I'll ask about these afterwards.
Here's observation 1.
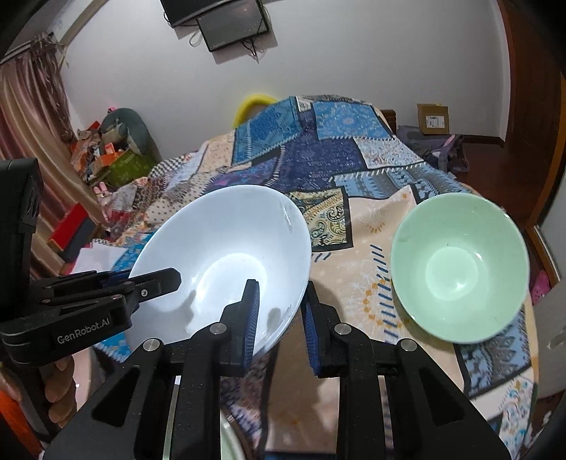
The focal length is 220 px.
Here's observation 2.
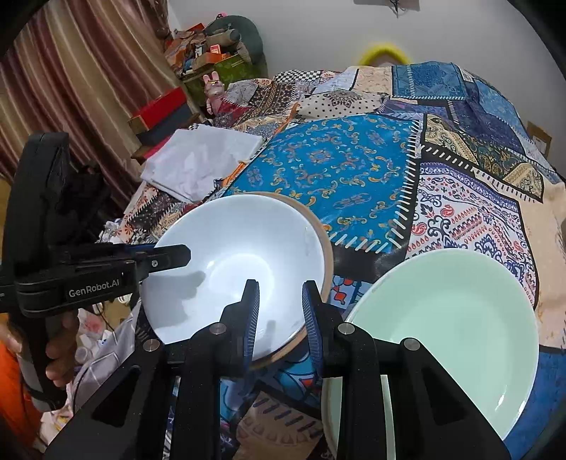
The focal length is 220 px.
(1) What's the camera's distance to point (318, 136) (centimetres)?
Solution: ~31 cm
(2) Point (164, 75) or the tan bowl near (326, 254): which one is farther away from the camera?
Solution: point (164, 75)
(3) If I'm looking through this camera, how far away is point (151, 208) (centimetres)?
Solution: ~62 cm
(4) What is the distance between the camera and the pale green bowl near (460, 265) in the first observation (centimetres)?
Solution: ~17 cm
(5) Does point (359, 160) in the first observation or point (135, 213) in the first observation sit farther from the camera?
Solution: point (135, 213) in the first observation
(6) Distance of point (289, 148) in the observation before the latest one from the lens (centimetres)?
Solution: ~54 cm
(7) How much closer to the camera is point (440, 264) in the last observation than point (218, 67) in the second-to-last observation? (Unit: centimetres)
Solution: 94 cm
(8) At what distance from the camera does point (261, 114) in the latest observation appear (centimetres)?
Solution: ~78 cm
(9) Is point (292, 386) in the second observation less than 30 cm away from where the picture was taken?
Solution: yes
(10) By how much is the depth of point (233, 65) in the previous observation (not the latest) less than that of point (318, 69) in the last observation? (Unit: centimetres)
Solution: 16 cm
